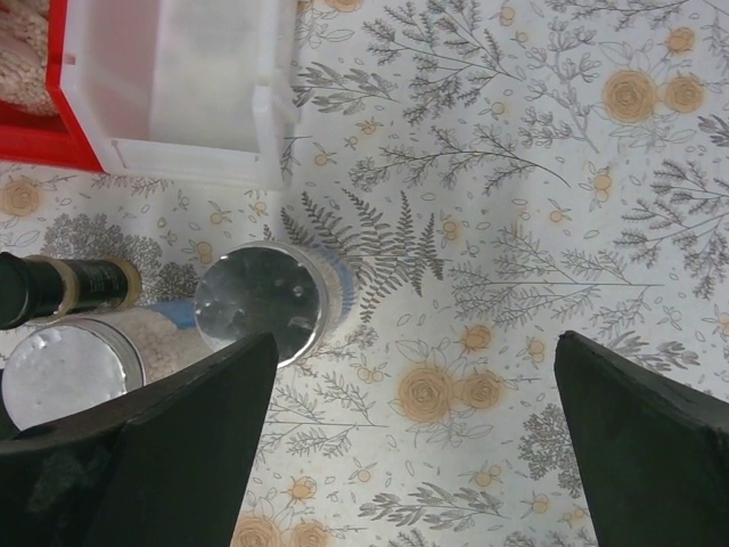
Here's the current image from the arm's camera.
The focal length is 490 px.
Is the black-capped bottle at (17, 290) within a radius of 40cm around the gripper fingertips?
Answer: yes
